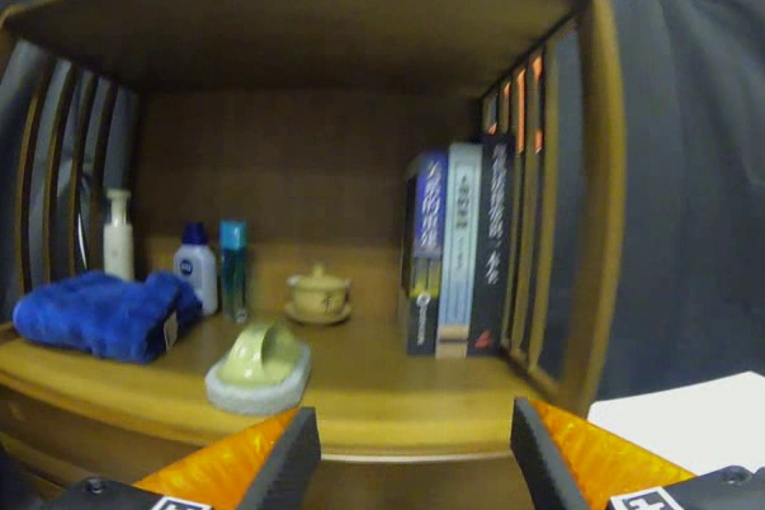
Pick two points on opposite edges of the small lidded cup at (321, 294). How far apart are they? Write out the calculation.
Actual size ~ 8.5 cm
Edge pixels: (288, 294), (350, 294)
Apparent size = 350 - 288 = 62 px
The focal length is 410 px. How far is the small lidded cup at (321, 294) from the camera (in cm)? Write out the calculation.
Distance from the camera = focal length * actual size / apparent size = 410 * 8.5 / 62 = 56.2 cm
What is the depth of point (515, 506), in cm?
23.8
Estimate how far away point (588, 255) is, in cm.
25.1
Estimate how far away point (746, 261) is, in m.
0.84
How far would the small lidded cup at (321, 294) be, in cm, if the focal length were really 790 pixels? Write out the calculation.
Distance from the camera = focal length * actual size / apparent size = 790 * 8.5 / 62 = 108.3 cm
